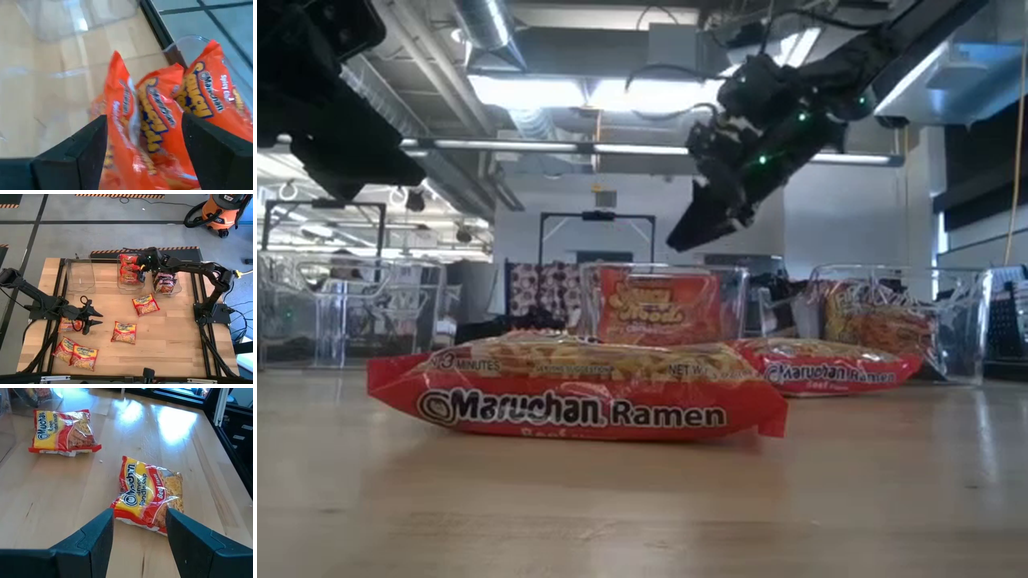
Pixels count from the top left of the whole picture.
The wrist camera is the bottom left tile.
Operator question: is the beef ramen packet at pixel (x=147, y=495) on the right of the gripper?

Yes.

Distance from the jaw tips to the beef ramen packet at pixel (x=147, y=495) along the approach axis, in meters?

0.136 m.

